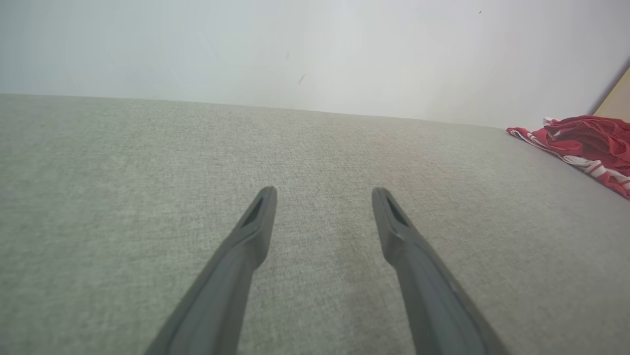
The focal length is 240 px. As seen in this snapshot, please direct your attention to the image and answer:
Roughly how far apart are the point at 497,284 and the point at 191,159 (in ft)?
0.577

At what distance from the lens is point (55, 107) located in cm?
17.5

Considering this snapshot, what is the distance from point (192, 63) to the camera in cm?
38.3

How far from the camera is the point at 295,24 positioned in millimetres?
404

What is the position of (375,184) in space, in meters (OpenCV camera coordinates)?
(0.042, 0.010, 0.164)

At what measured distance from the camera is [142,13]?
326 mm

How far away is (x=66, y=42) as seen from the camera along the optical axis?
311 mm

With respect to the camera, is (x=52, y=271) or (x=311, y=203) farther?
(x=311, y=203)

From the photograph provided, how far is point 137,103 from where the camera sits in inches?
8.27

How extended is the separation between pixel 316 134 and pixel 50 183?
172mm

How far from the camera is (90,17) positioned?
0.307 m

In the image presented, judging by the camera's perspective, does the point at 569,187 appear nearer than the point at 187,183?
No

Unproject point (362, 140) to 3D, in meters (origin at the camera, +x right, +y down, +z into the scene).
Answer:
(0.045, -0.028, 0.227)

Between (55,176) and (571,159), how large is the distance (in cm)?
54.4

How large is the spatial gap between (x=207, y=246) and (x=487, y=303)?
121 mm

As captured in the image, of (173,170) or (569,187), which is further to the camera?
(569,187)

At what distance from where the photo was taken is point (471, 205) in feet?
0.546
